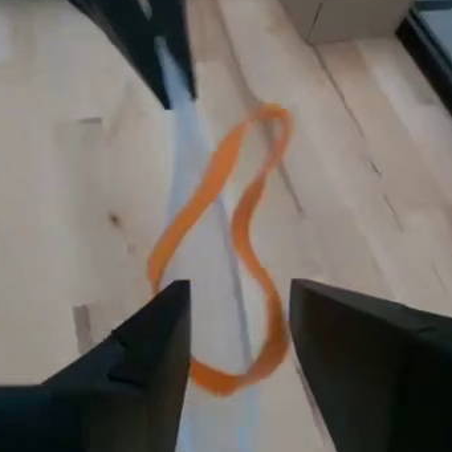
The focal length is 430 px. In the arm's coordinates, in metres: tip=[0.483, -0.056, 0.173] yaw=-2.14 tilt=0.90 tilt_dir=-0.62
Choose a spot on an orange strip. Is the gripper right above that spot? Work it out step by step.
Orange strip: at (220, 383)
Going straight down, the gripper lands at: (198, 401)
Error right in the image: about 0.014 m
Error up in the image: about 0.010 m
Image right, in the arm's axes = (cos(yaw), sin(yaw)) = (cos(-2.14), sin(-2.14)) = (-0.539, -0.842)
Image up, in the arm's axes = (-sin(yaw), cos(yaw)) = (0.842, -0.539)
Move = error right * image right + error up * image up = 0.014 * (-0.539, -0.842) + 0.010 * (0.842, -0.539) = (0.001, -0.017) m
Goal = tip + move = (0.483, -0.056) + (0.001, -0.017) = (0.484, -0.073) m
Distance to move = sqrt(0.001^2 + (-0.017)^2) = 0.017 m
Lined up (within 0.02 m)? 0.017 < 0.02, so yes
